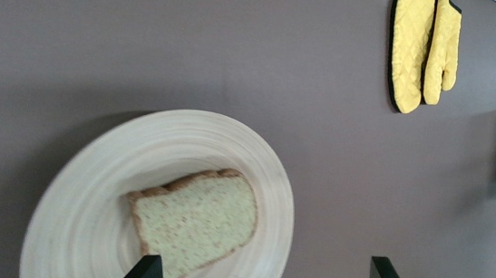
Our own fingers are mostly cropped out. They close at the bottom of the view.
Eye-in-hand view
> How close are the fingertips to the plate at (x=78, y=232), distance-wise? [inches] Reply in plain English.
approx 10.0 in
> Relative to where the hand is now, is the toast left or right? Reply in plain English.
Left, I think.
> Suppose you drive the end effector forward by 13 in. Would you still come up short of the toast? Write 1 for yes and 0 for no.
0
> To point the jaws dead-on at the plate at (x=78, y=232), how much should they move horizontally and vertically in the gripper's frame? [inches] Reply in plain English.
Go 7.5 in left and 1.4 in down.
